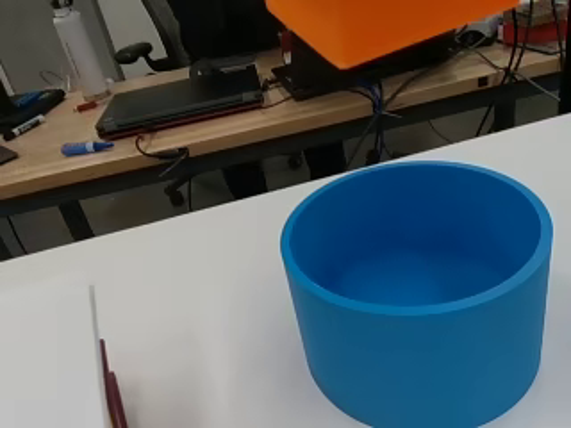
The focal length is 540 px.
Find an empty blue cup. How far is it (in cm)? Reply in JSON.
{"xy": [418, 286], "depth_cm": 43.2}
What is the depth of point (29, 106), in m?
1.375
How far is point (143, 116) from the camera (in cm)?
114.9
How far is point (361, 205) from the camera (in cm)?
41.3
